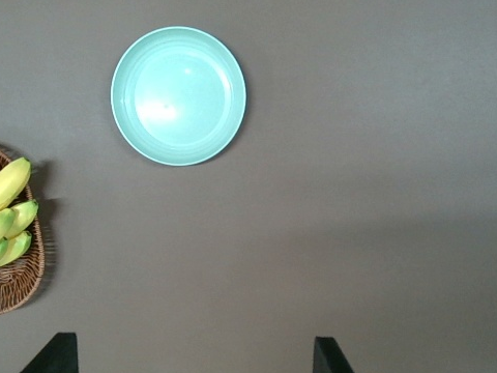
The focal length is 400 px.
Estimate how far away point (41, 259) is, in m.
0.622
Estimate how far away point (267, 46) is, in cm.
59.8
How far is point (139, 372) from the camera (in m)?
0.689
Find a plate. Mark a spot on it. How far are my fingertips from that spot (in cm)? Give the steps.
Where the fingertips would meet: at (196, 359), depth ≈ 16.4 cm
Plate: at (178, 89), depth ≈ 60.5 cm
Forward = object depth − fingertip depth = 60.5 − 16.4 = 44.1 cm
Right of the fingertips ≈ -5.5 cm
Down from the fingertips ≈ -24.0 cm
Straight-line distance = √(forward² + right² + down²) = √(44.1² + (-5.5)² + (-24.0)²) = 50.5 cm
